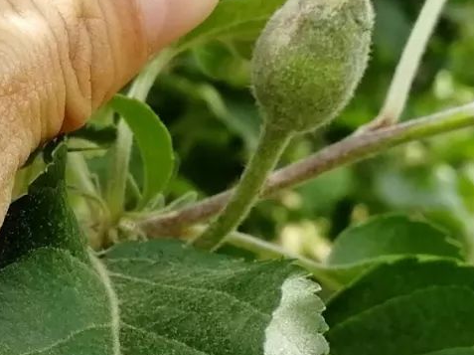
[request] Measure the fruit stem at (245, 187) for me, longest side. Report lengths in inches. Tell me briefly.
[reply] Roughly 0.9 inches.
